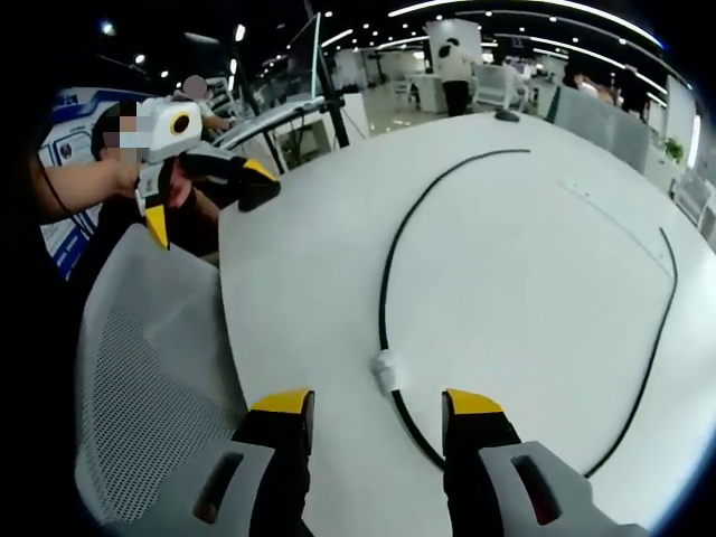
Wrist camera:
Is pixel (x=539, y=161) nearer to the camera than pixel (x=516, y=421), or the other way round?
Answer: pixel (x=516, y=421)
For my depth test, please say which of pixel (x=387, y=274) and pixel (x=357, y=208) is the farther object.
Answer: pixel (x=357, y=208)
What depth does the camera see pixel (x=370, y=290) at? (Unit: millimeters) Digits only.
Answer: 239
